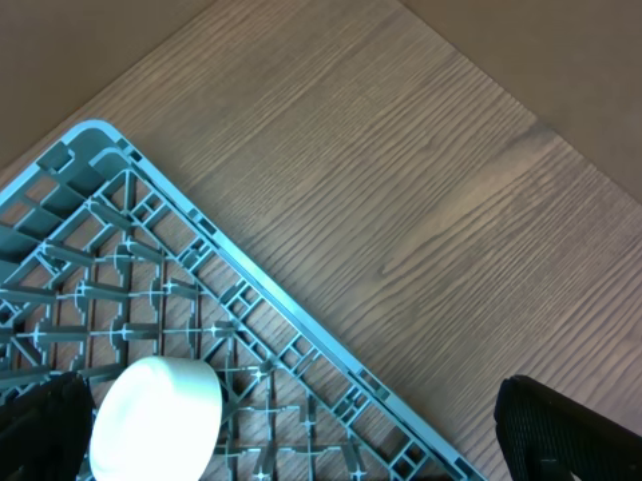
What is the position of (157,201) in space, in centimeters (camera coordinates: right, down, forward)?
(-17.4, -4.2, 44.9)

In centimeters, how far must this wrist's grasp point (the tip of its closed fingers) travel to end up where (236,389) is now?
35.3

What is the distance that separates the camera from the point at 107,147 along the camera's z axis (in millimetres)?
402

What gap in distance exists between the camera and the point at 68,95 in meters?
0.463

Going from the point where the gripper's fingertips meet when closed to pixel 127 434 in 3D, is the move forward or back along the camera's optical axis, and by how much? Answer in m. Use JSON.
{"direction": "forward", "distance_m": 0.206}

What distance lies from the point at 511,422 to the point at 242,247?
0.386 m

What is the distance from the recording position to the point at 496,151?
0.492m

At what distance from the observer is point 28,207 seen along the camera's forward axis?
0.400 m

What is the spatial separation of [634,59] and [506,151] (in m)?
0.140

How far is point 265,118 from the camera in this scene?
1.612 ft

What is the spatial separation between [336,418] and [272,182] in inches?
9.88

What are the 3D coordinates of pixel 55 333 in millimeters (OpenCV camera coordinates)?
(-259, 91, 406)

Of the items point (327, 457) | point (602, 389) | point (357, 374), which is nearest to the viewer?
point (357, 374)

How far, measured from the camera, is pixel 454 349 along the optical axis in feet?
1.454

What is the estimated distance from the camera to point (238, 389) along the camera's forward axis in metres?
0.420

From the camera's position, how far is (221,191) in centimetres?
47.0

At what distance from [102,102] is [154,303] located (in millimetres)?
249

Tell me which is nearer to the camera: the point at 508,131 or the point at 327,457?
the point at 327,457

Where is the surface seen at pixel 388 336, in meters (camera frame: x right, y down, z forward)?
(0.067, 0.096, 0.443)

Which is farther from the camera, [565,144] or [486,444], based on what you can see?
[565,144]

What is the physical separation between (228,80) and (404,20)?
0.224m

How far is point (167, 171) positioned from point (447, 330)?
1.126ft

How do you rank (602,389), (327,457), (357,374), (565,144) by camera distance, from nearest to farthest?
(357,374)
(327,457)
(602,389)
(565,144)

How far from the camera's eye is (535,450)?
0.085 meters

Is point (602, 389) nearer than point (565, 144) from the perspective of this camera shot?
Yes

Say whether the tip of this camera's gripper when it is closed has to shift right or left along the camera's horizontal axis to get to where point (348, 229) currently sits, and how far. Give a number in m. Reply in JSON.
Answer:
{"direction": "right", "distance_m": 0.035}

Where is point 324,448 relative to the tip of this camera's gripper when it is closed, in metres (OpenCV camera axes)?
(0.009, 0.160, 0.311)
